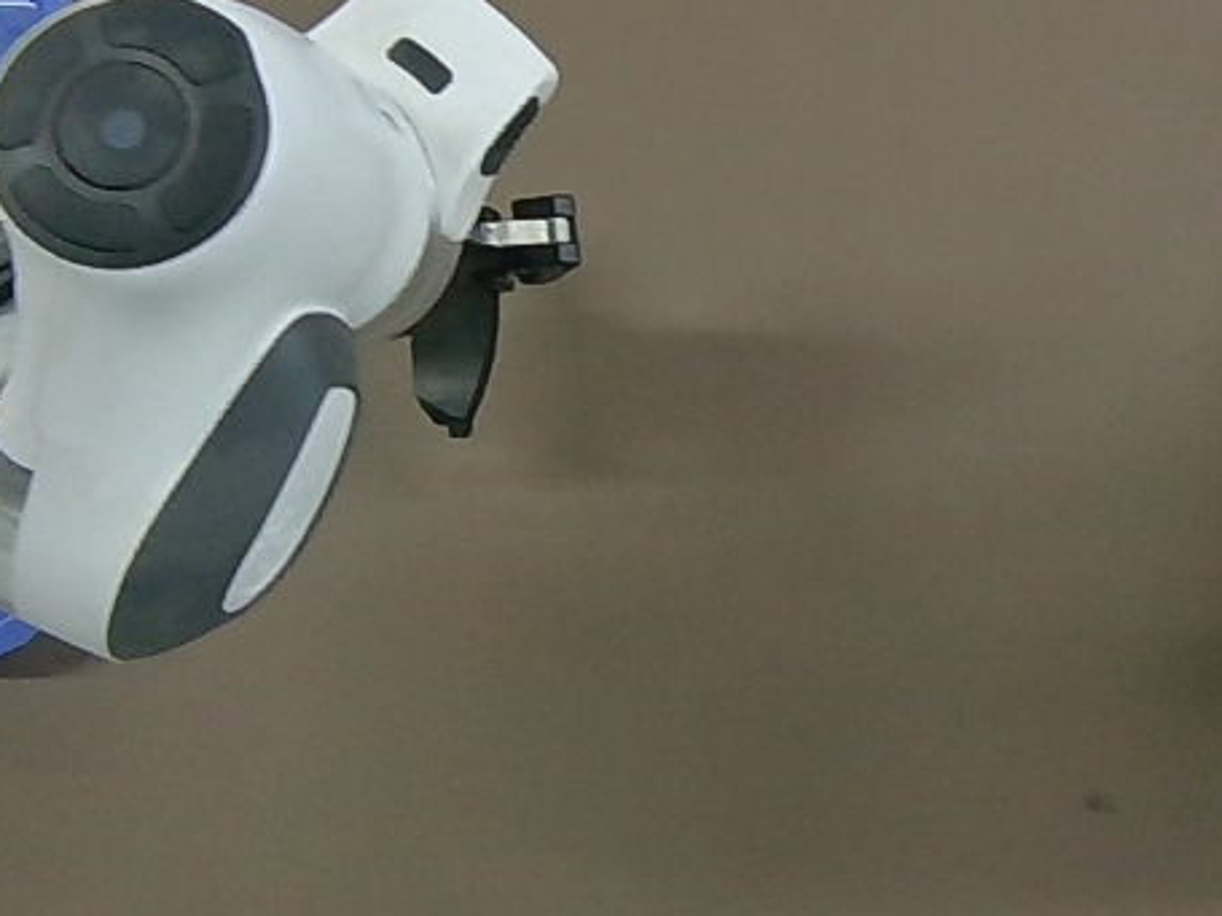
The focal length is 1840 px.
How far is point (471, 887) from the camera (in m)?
0.833
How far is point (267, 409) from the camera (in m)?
0.482
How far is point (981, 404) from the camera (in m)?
0.855
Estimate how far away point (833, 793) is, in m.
0.836
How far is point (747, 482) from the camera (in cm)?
85.1
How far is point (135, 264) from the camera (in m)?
0.437
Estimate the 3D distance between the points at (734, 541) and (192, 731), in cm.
26.2
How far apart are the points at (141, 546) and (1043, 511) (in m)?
0.477
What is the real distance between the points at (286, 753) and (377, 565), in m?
0.094
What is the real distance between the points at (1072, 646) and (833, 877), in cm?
15.1
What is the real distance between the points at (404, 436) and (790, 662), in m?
0.206
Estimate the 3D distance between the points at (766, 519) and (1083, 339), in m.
0.170
